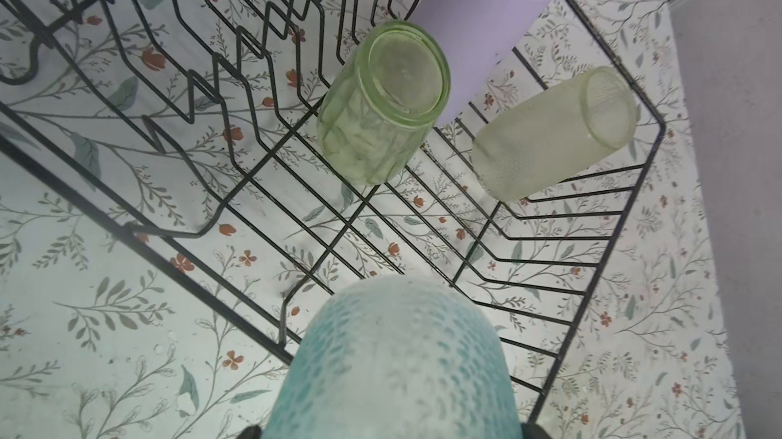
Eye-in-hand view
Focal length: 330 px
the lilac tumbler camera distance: 0.20m
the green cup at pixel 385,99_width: 0.07m
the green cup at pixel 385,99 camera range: 0.20m
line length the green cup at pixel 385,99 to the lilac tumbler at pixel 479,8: 0.08m
